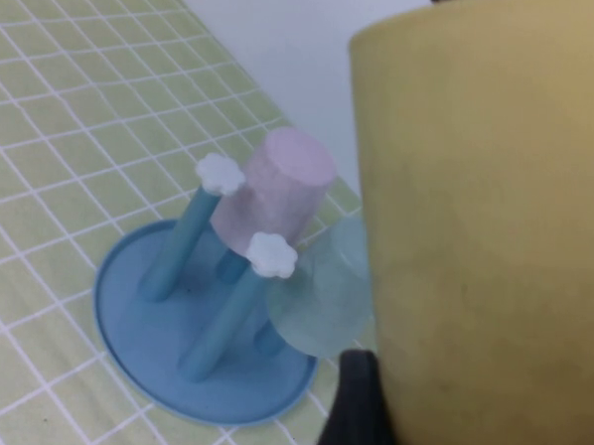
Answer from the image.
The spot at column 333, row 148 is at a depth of 70 cm.
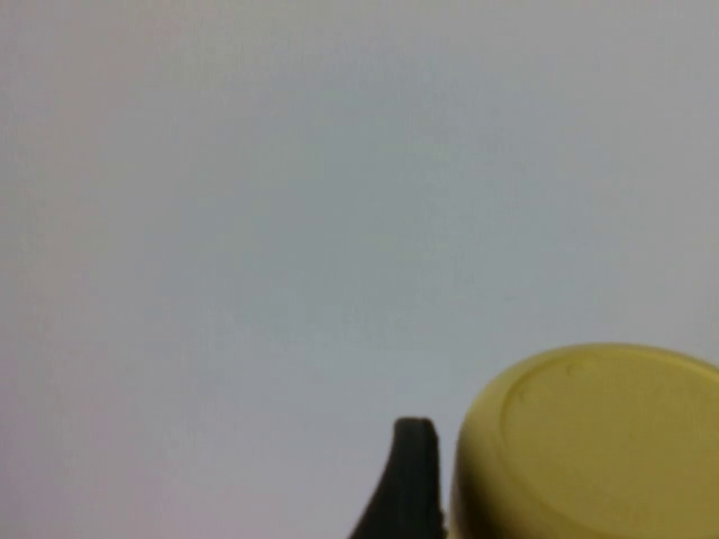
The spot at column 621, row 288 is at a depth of 44 cm.
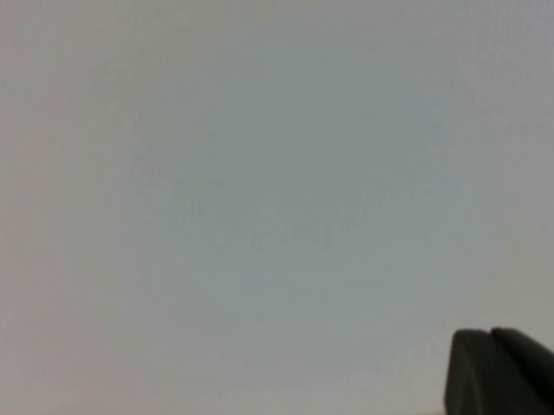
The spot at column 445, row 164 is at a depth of 51 cm.
